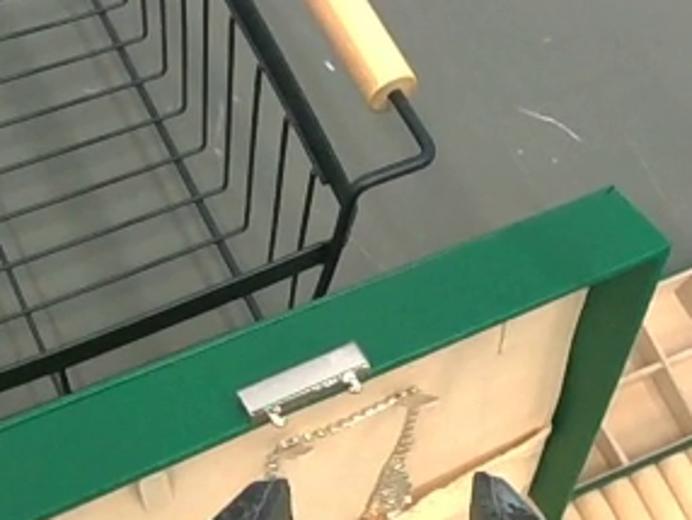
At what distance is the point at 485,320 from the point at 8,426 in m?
0.121

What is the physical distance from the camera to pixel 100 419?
222 millimetres

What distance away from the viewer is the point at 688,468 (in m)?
0.454

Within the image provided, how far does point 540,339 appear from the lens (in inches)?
12.17

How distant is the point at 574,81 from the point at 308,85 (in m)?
0.167

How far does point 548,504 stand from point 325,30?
8.18 inches

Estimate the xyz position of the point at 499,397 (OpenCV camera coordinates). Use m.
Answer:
(0.053, 0.048, 0.322)

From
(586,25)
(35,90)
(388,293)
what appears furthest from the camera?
(586,25)

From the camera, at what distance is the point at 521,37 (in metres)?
0.611

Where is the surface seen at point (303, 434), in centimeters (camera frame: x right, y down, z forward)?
(-1.2, 5.1, 27.3)

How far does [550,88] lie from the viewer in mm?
593

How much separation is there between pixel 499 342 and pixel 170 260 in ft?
0.784

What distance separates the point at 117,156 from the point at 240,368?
312 mm

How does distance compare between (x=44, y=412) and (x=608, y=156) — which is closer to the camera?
(x=44, y=412)

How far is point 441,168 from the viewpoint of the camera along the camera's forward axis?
55.0 cm

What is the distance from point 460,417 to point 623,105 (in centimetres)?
34.1

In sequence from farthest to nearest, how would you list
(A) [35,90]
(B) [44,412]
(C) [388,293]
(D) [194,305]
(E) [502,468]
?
1. (A) [35,90]
2. (E) [502,468]
3. (D) [194,305]
4. (C) [388,293]
5. (B) [44,412]

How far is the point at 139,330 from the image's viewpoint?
317 millimetres

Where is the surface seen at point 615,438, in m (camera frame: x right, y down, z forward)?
(0.138, 0.091, 0.472)

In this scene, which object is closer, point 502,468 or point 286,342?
point 286,342

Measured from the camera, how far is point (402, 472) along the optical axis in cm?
32.2

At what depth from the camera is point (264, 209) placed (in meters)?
0.518
